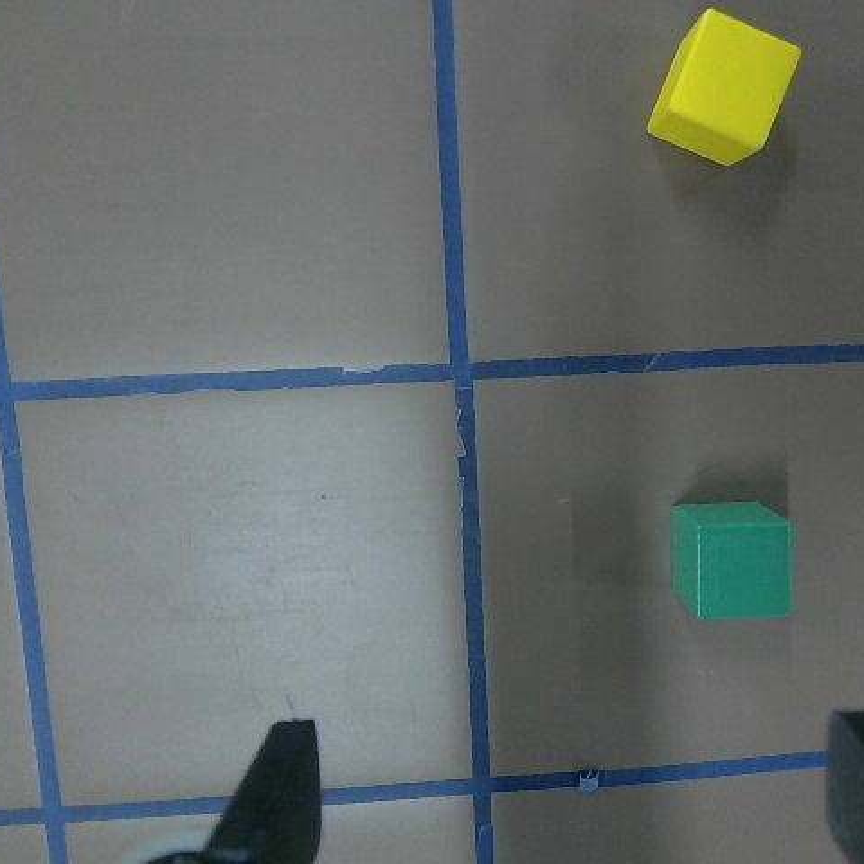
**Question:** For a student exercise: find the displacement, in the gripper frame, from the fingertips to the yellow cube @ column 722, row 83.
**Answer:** right by 8.8cm, up by 19.3cm, forward by 24.9cm

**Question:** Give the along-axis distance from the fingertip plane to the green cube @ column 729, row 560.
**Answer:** about 25.4cm

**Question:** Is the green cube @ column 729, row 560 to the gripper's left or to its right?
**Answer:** right

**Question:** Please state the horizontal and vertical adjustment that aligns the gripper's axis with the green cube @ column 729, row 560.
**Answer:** right by 9.9cm, down by 3.4cm

